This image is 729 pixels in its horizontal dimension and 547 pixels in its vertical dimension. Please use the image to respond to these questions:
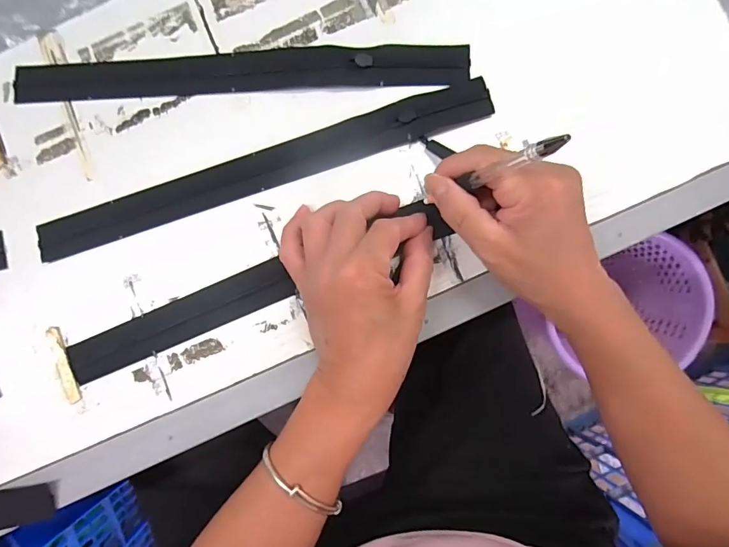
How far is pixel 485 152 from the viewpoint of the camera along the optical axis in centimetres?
25.9

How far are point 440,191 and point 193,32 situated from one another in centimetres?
23.2

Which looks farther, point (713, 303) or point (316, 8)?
point (713, 303)

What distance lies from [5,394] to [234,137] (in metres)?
0.261

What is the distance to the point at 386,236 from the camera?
0.877 feet

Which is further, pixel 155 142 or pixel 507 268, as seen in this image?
pixel 155 142

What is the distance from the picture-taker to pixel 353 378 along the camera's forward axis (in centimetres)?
26.1

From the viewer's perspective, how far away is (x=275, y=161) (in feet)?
1.034

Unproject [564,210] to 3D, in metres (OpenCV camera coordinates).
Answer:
(0.111, -0.036, 0.253)

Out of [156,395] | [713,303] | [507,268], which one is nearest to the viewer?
[507,268]

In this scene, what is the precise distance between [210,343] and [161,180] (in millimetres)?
130

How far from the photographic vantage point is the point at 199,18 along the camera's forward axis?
32.1cm

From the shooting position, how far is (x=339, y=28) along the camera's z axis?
32.5 cm

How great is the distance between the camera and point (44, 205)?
303 millimetres

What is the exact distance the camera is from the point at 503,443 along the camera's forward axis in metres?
0.400

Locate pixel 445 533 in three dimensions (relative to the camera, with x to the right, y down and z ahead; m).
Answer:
(0.061, 0.201, 0.336)

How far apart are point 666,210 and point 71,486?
48.1cm

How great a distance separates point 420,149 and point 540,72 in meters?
0.103

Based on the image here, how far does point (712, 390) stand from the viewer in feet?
2.769

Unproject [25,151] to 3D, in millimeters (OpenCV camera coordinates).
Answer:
(-268, -97, 307)

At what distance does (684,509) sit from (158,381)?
360mm

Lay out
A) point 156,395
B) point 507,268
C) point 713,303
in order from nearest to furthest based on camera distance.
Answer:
point 507,268, point 156,395, point 713,303

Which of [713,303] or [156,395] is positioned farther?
[713,303]
